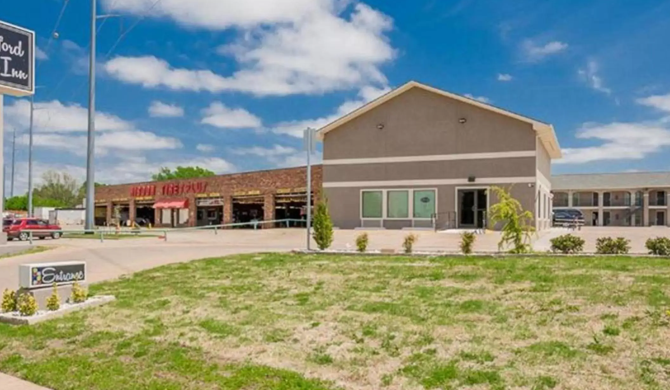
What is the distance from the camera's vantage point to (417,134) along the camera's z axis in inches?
1392

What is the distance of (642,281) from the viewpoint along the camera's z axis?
33.9 feet

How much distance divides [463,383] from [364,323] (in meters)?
2.54

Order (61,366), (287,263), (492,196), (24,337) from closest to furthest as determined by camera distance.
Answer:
(61,366) → (24,337) → (287,263) → (492,196)

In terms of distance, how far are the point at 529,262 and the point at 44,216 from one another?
71.7 metres

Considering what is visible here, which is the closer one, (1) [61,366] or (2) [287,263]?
(1) [61,366]

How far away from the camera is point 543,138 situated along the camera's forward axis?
35701 millimetres

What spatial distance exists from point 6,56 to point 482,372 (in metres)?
20.5

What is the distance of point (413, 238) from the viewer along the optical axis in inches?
690

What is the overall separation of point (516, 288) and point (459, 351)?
13.1ft

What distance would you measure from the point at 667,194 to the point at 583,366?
6987 centimetres

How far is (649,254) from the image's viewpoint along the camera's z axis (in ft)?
49.4

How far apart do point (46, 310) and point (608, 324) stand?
28.0ft

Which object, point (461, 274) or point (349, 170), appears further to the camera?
point (349, 170)

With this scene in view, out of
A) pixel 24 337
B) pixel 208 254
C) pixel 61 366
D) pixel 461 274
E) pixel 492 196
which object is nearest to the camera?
pixel 61 366

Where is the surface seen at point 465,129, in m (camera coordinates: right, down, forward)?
(7.80, -3.95, 34.05)

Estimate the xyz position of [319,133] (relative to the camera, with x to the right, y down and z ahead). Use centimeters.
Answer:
(-105, -420, 3833)

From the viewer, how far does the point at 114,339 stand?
24.8 ft

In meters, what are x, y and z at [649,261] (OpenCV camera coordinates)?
(7.30, 1.55, 13.54)

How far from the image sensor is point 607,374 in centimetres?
553

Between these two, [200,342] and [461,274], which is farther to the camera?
[461,274]

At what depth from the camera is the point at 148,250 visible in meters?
20.6

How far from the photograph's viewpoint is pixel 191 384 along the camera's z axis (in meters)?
5.79
